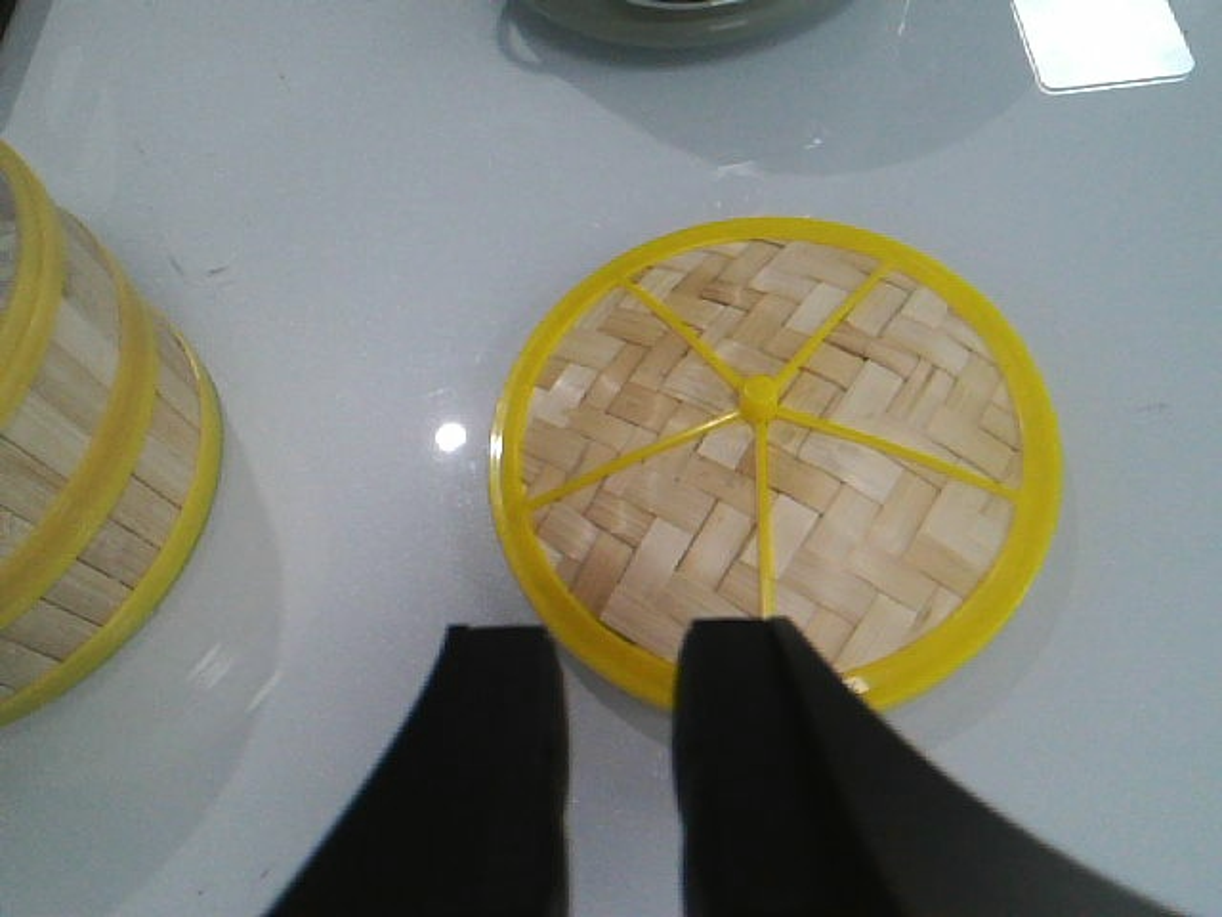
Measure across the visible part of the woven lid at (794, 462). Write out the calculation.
Actual size ≈ 21.5 cm
Edge pixels: (493, 462), (1058, 462)
Size in the image = 1058 - 493 = 565 px
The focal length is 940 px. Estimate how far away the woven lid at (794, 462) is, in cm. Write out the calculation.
Distance = focal length · actual size / size in the image = 940 · 21.5 / 565 = 35.8 cm
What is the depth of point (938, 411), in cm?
35.5
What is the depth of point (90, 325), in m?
0.335
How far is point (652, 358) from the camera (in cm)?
37.7
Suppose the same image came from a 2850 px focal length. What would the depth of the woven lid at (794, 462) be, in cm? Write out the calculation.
Distance = focal length · actual size / size in the image = 2850 · 21.5 / 565 = 108.5 cm
